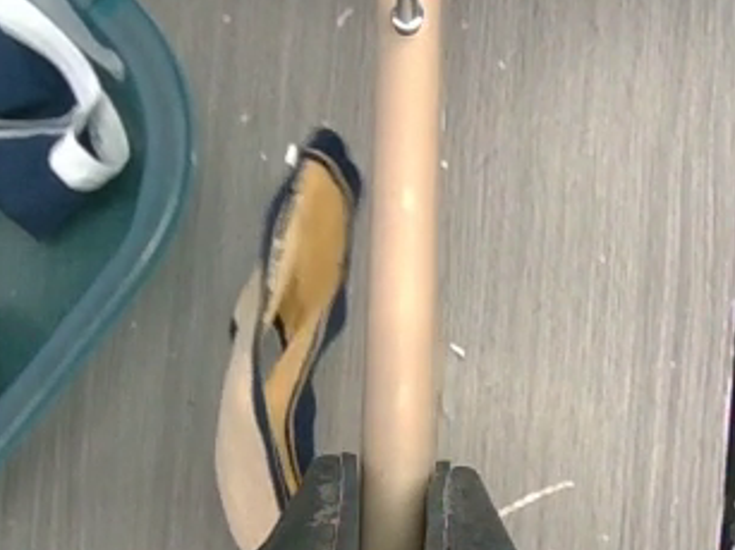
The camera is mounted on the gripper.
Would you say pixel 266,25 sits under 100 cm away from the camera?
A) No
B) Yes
B)
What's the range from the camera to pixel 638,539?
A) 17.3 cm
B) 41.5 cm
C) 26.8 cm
B)
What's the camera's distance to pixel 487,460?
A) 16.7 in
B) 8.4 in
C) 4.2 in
A)
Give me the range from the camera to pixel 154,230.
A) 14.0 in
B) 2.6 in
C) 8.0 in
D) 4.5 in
A)
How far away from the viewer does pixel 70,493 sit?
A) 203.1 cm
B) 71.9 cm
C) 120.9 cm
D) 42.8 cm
D)
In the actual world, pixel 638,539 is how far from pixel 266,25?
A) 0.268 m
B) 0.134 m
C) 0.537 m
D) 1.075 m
A)
